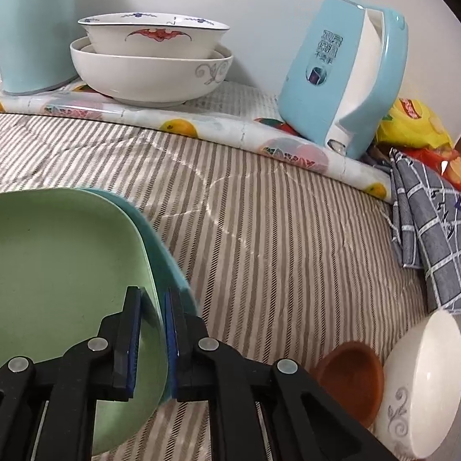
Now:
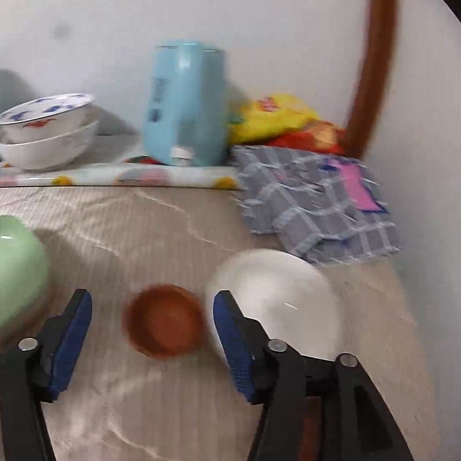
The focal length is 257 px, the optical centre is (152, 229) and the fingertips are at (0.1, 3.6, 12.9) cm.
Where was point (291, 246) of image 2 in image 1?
[448, 299]
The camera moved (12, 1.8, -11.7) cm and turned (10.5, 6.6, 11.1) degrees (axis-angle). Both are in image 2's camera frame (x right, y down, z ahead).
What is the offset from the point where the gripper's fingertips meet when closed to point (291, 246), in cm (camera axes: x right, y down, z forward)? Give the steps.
Same point in image 1: (448, 299)
Lens distortion: too large to triangulate
Estimated depth: about 25.6 cm
Right of the camera: about 15.5 cm
Down from the camera: about 1.9 cm
From the fingertips = (right, down, depth) - fingertips = (15.5, 1.9, 25.6) - (0.1, 3.6, 12.9) = (15.4, -1.7, 12.7) cm
Between the fingers? no
